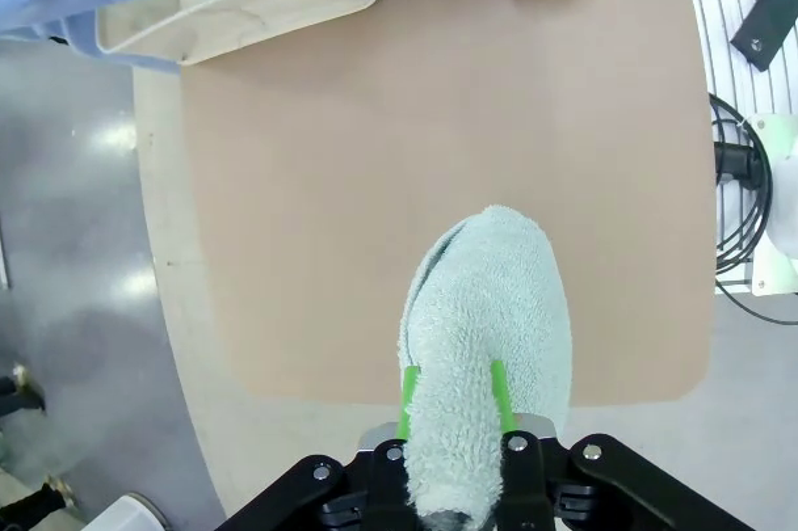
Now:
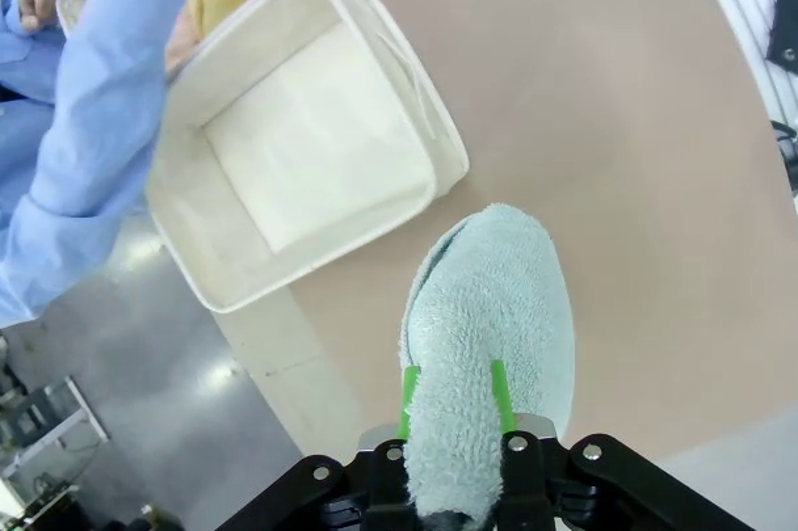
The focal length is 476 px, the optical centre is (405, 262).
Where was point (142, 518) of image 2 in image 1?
[10, 378]
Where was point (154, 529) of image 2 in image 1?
[18, 392]
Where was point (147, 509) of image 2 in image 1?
[18, 371]
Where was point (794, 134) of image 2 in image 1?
[742, 120]
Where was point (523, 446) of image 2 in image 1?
on the gripper
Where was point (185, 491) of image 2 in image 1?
[59, 363]
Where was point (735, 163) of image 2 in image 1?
[652, 79]
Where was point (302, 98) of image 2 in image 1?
out of view
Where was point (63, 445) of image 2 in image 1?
out of view
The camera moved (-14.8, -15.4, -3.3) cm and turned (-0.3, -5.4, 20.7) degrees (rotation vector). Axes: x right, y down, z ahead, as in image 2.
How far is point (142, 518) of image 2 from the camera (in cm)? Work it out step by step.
Match in image 1: (10, 378)
Lens distortion: too large to triangulate
Estimated depth ≈ 261.8 cm
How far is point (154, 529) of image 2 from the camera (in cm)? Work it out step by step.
Match in image 1: (18, 392)
Lens distortion: too large to triangulate
Estimated depth ≈ 254.0 cm
